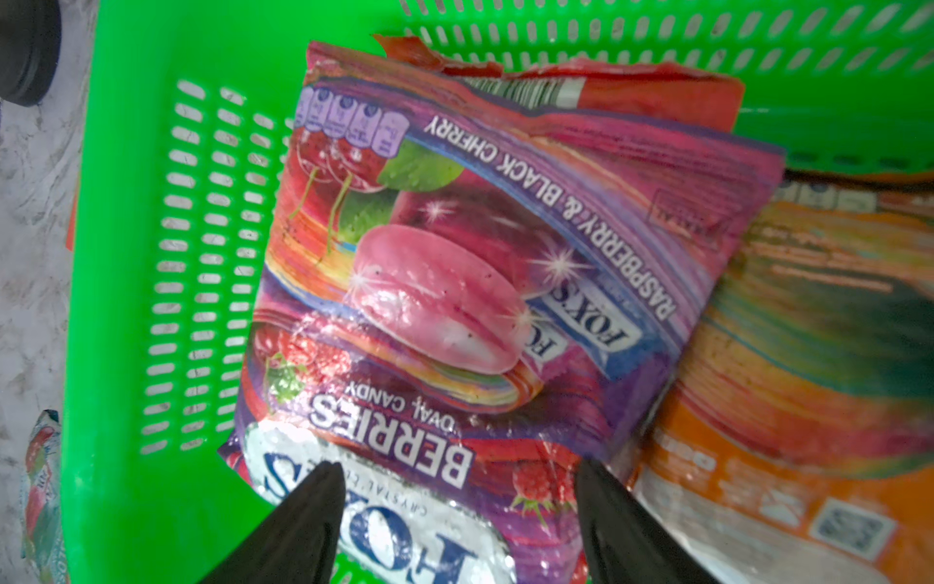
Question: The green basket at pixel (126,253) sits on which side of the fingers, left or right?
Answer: Left.

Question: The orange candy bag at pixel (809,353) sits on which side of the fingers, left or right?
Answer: Right.

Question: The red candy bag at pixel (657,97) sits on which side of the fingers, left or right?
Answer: Right.

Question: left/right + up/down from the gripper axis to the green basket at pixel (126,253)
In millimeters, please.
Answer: Left by 108 millimeters, up by 51 millimeters.

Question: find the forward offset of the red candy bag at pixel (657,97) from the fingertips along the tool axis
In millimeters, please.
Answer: 37 millimeters.

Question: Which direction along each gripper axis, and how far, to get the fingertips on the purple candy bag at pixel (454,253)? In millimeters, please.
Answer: Left by 2 millimeters, up by 59 millimeters, forward by 14 millimeters.

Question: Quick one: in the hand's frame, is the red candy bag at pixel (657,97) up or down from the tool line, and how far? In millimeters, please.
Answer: Up by 92 millimeters.

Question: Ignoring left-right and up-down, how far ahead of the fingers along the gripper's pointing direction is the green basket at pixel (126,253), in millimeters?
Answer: 35 millimeters.

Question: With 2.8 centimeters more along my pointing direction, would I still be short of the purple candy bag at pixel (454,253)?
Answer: No.

